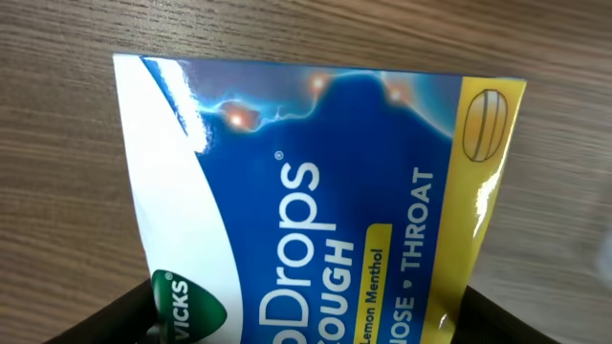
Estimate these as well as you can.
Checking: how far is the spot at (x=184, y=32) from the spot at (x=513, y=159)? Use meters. 0.149 m.
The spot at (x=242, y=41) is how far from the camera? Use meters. 0.123 m.
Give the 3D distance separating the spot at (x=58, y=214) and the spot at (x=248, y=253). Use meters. 0.127 m.
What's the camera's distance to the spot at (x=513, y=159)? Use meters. 0.136 m.
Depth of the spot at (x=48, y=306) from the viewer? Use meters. 0.155 m.
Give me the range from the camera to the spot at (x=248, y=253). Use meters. 0.066 m.
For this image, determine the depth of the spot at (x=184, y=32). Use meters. 0.122 m.
